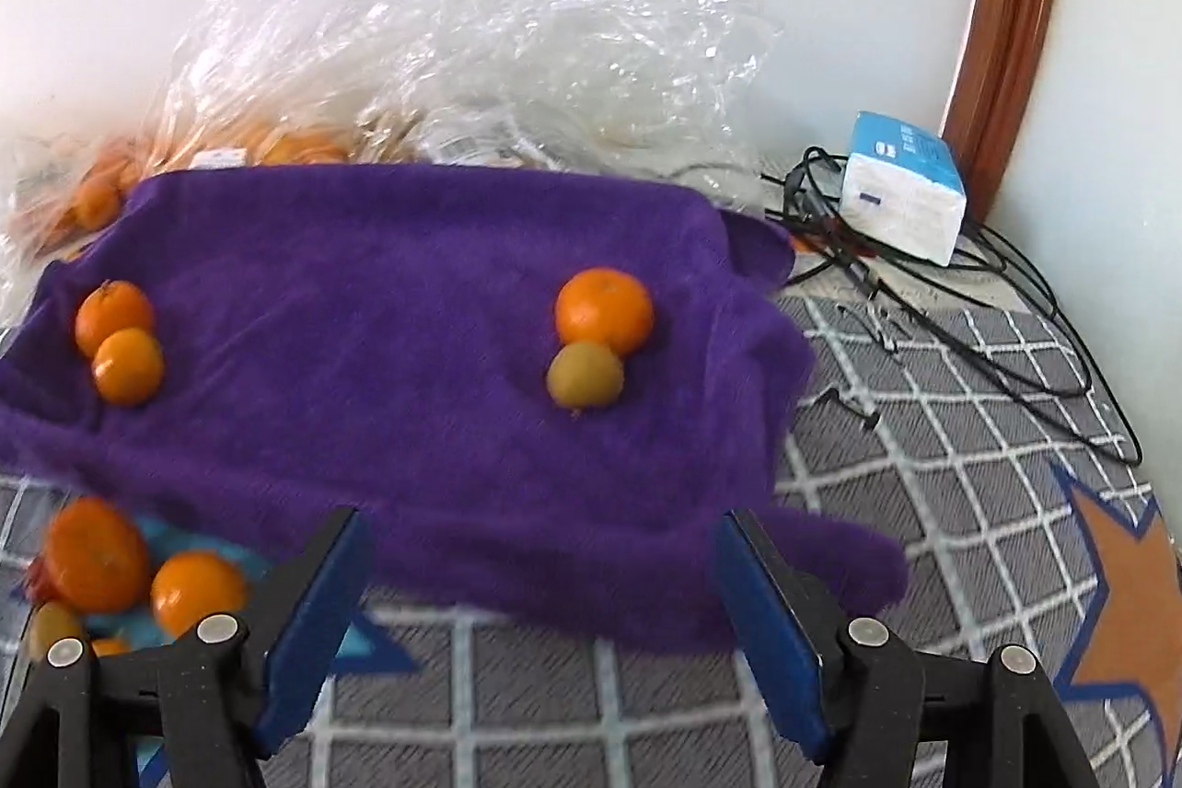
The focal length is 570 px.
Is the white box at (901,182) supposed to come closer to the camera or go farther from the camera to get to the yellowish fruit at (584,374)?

closer

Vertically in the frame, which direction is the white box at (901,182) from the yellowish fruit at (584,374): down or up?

up

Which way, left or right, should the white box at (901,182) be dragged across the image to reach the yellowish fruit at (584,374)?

left

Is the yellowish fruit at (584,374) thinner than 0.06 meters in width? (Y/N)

Y

